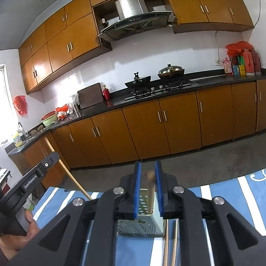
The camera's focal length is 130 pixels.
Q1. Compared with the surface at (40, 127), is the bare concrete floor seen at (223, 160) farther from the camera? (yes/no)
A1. No.

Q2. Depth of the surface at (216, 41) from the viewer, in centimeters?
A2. 124.1

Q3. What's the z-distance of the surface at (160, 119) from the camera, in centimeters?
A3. 132.4

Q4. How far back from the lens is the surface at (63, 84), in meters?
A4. 1.938

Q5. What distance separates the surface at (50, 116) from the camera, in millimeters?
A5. 1881

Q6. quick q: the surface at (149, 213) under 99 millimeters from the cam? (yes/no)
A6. No.

